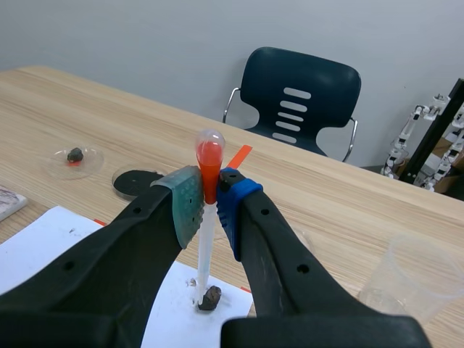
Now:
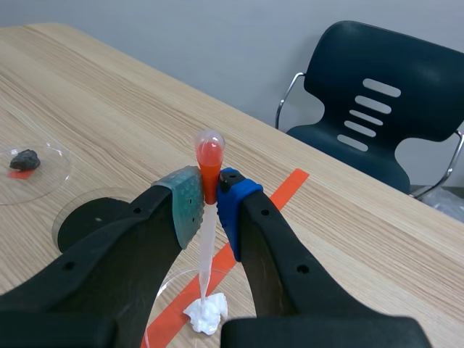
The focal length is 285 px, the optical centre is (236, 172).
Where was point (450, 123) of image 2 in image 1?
[347, 112]
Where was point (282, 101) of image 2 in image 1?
[225, 111]
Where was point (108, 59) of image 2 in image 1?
[93, 90]
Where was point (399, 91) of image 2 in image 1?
[309, 94]
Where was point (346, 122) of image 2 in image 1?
[277, 123]
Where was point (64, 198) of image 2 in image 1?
[107, 173]
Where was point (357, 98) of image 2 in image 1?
[281, 102]
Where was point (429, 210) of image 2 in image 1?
[323, 158]
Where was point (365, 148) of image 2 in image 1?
[294, 141]
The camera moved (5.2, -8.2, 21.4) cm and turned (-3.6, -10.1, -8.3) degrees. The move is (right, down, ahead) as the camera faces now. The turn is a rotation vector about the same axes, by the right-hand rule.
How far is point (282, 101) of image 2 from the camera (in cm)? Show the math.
In image 1: (225, 111)
Lens distortion: small
With the camera's turn undone = (225, 111) rotated by (3.6, 10.1, 8.3) degrees = (286, 94)
Shift in y = 94 - 101 = -7 px, too small to triangulate
Depth ≈ 94.7 cm
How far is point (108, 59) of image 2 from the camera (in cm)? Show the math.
In image 1: (93, 90)
Lens distortion: small
With the camera's turn undone = (93, 90) rotated by (3.6, 10.1, 8.3) degrees = (162, 61)
Shift in x = 162 - 108 = 54 px
Pixels from centre = 162 - 236 = -74 px
Depth = (focal length · move right - pixels from centre · move ahead) / shift = (285 · 5.2 - (-74) · 21.4) / 54 = (1482 - (-1583.6)) / 54 = 3065.6 / 54 = 56.8 cm
